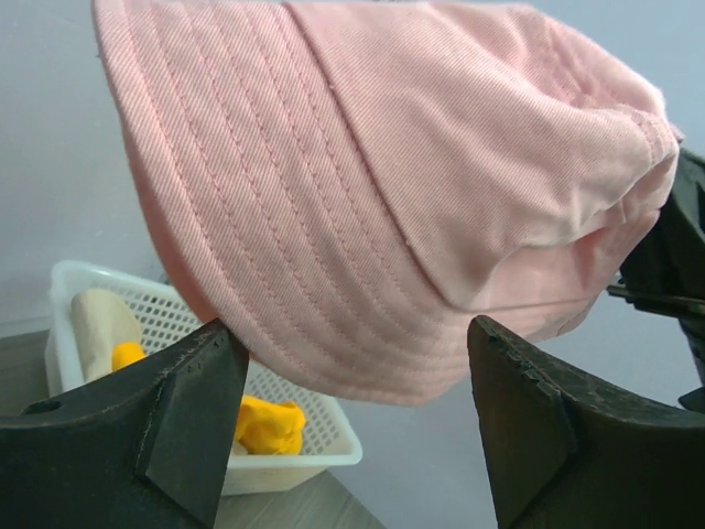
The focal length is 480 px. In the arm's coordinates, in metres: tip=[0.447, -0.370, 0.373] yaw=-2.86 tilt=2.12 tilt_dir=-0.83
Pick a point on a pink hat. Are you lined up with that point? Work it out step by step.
Pink hat: at (403, 157)
Spot straight below the gripper: (328, 360)
Gap right in the image ≈ -0.019 m (measured in the arm's xy plane; from this camera angle, the point appears right of the landing spot)
Gap up in the image ≈ -0.015 m (measured in the arm's xy plane; from this camera angle, the point appears above the landing spot)
Image right, in the arm's axes = (cos(yaw), sin(yaw)) = (cos(-2.86), sin(-2.86)) = (-0.961, -0.278)
Image up, in the arm's axes = (-sin(yaw), cos(yaw)) = (0.278, -0.961)
Move = gap right · image right + gap up · image up = -0.019 · (-0.961, -0.278) + (-0.015) · (0.278, -0.961) = (0.014, 0.020) m
Goal = tip + move = (0.447, -0.370) + (0.014, 0.020) = (0.461, -0.350) m
Distance to move = √(0.014² + 0.020²) = 0.024 m
Lined up (within 0.02 m)? 0.024 ≥ 0.02, so no
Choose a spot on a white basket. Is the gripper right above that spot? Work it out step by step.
White basket: at (277, 468)
Spot straight below the gripper: (328, 360)
Gap right in the image ≈ 0.071 m (measured in the arm's xy plane; from this camera angle, the point appears left of the landing spot)
Gap up in the image ≈ 0.285 m (measured in the arm's xy plane; from this camera angle, the point appears below the landing spot)
Image right, in the arm's axes = (cos(yaw), sin(yaw)) = (cos(-2.86), sin(-2.86)) = (-0.961, -0.278)
Image up, in the arm's axes = (-sin(yaw), cos(yaw)) = (0.278, -0.961)
Move = gap right · image right + gap up · image up = 0.071 · (-0.961, -0.278) + 0.285 · (0.278, -0.961) = (0.011, -0.294) m
Goal = tip + move = (0.447, -0.370) + (0.011, -0.294) = (0.458, -0.664) m
Distance to move = √(0.011² + (-0.294)²) = 0.294 m
Lined up (within 0.02 m)? 0.294 ≥ 0.02, so no
